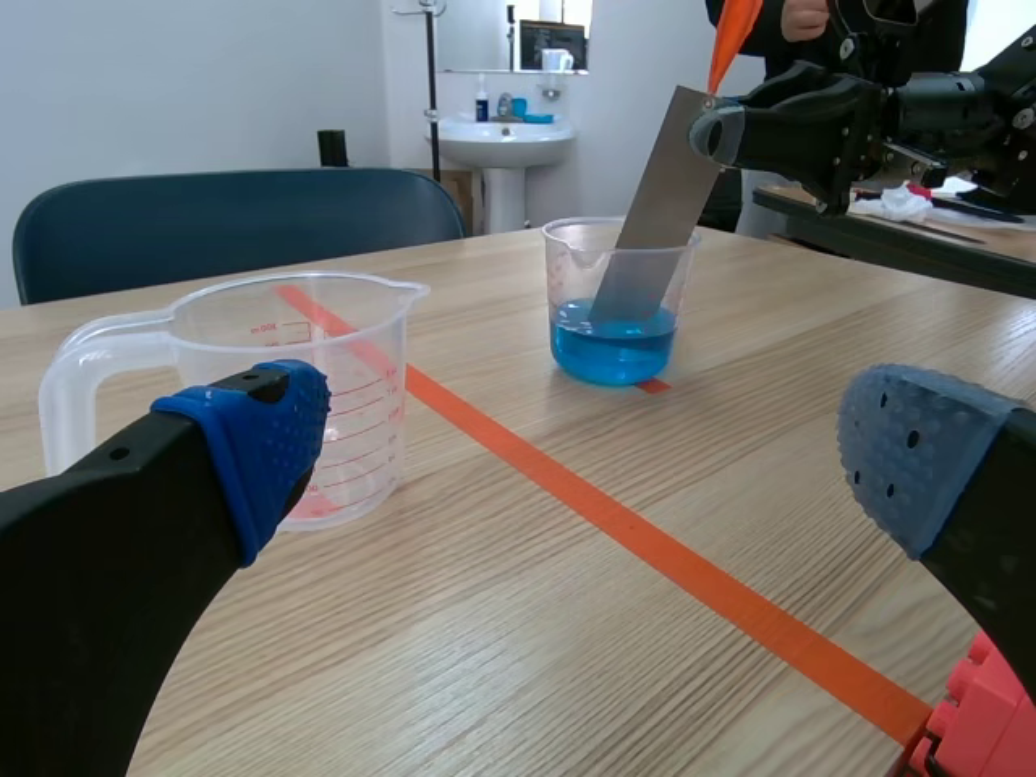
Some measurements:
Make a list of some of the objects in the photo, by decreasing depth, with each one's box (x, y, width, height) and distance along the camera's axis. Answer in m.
1. wall mirror: [435, 0, 157, 73], 2.642 m
2. white cup: [541, 49, 34, 24], 2.603 m
3. white pedestal sink: [439, 118, 136, 115], 2.270 m
4. white tissue: [848, 185, 84, 38], 0.817 m
5. dark blue chair: [13, 168, 452, 136], 0.578 m
6. clear plastic measuring cup: [544, 219, 155, 166], 0.374 m
7. clear plastic measuring cup: [39, 272, 390, 257], 0.283 m

